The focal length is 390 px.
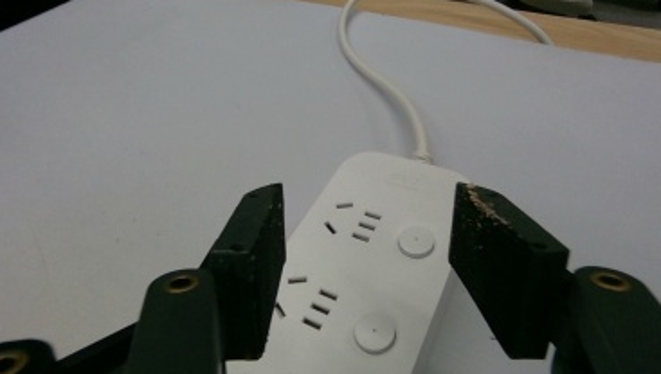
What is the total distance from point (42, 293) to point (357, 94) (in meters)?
0.23

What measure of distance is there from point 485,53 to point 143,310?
324 mm

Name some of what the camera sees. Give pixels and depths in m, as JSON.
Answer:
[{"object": "strip", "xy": [361, 279], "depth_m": 0.152}]

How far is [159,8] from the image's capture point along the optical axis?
18.43 inches

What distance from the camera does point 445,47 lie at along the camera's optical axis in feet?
1.08

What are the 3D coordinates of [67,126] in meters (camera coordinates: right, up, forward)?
(-0.208, 0.048, 0.312)

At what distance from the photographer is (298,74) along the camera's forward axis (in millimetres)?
324

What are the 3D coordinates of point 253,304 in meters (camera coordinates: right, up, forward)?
(-0.015, -0.023, 0.074)

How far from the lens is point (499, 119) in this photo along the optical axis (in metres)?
0.26

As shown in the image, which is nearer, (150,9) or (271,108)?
(271,108)

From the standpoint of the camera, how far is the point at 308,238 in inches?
6.66

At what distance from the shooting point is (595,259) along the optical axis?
18.0 centimetres

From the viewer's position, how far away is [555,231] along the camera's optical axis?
193 millimetres

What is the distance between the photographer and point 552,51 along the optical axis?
307mm

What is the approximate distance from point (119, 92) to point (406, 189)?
28.0 centimetres

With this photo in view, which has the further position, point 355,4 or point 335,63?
point 355,4

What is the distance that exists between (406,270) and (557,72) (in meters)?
0.22

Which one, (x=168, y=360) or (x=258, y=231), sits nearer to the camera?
(x=168, y=360)
